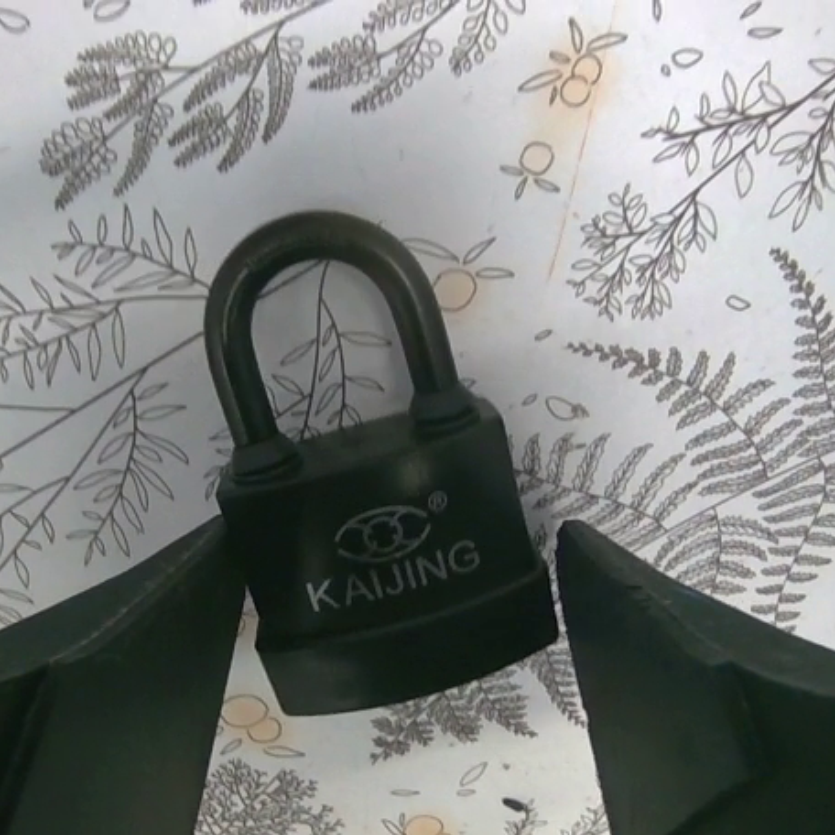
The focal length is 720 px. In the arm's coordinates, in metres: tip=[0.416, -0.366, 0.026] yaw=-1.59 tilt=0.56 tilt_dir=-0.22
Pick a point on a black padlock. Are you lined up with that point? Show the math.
Black padlock: pixel (398, 581)
Spot straight below the gripper: (400, 532)
Gap right in the picture ≈ -0.003 m
Gap up in the picture ≈ 0.002 m
Picture right, in the arm's axes = (cos(yaw), sin(yaw)) = (cos(-1.59), sin(-1.59)) = (-0.019, -1.000)
Picture up, in the arm's axes = (-sin(yaw), cos(yaw)) = (1.000, -0.019)
Move = gap right × picture right + gap up × picture up = -0.003 × (-0.019, -1.000) + 0.002 × (1.000, -0.019) = (0.002, 0.003) m
New position = tip + move = (0.416, -0.366) + (0.002, 0.003) = (0.418, -0.363) m
Length of the move = √(0.002² + 0.003²) = 0.004 m
Lined up (within 0.02 m)? 0.004 < 0.02, so yes
